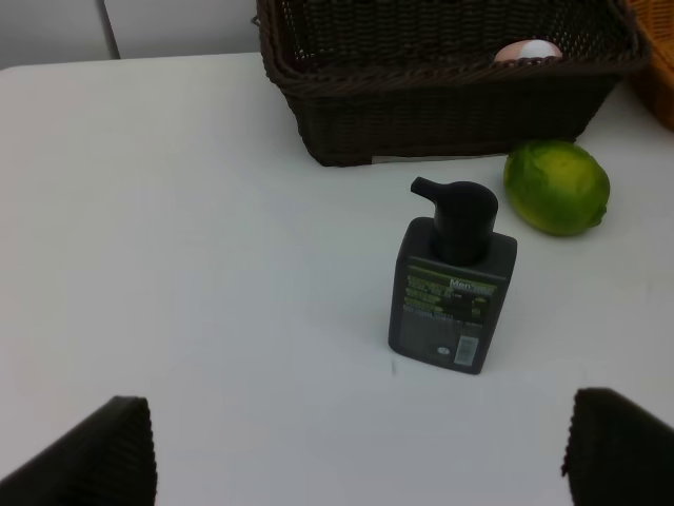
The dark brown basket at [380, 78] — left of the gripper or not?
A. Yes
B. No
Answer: B
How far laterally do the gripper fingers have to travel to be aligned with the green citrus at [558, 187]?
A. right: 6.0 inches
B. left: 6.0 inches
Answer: A
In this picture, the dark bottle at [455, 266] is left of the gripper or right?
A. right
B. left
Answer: A
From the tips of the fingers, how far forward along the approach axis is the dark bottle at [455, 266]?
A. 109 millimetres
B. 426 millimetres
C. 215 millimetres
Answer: C
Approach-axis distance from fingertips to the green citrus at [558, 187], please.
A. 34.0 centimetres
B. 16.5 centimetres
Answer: A
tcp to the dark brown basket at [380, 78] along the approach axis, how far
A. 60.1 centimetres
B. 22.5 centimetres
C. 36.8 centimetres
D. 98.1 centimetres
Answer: C
